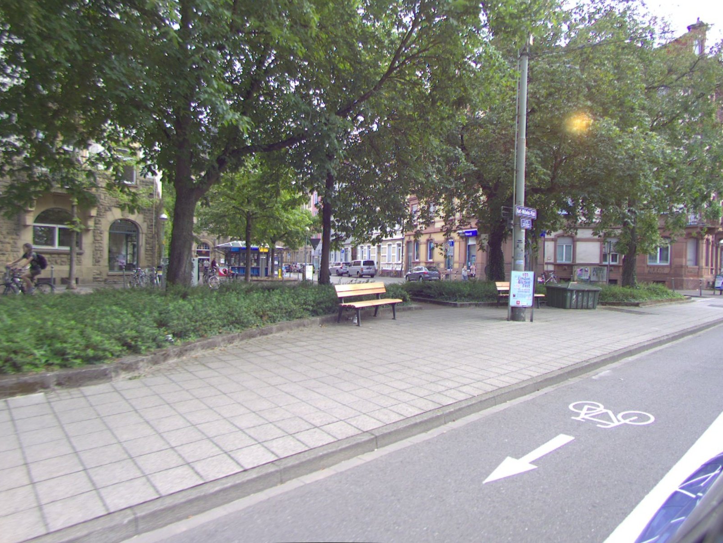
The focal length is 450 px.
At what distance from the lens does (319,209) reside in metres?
15.8

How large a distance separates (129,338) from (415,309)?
27.8 feet

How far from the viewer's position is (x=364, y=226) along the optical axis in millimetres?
18166

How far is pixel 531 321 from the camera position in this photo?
37.1 ft

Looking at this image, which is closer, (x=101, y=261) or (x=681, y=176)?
(x=681, y=176)

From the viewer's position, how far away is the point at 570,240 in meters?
36.6

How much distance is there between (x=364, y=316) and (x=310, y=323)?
2.05m

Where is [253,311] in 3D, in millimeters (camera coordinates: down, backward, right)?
(687, -7797, -1918)

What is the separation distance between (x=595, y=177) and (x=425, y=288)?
646 cm

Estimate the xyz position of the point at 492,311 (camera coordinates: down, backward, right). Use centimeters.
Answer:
(109, -1299, 368)

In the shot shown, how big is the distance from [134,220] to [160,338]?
841 inches

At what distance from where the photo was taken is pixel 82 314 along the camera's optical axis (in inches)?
212

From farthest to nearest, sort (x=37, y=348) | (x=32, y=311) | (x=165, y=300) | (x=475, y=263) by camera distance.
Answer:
(x=475, y=263), (x=165, y=300), (x=32, y=311), (x=37, y=348)

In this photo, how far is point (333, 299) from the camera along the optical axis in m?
10.6

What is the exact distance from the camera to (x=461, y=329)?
959 centimetres

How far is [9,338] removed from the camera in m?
4.49

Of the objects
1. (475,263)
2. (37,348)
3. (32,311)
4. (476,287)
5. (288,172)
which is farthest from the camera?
(475,263)

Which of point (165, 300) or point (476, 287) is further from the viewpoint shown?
point (476, 287)

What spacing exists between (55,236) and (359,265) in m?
30.9

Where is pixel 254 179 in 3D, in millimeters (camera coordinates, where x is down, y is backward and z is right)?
(-3151, -15763, -3840)

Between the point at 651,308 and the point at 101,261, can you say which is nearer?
the point at 651,308

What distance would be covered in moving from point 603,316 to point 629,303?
554 cm

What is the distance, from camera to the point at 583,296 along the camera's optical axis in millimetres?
16029
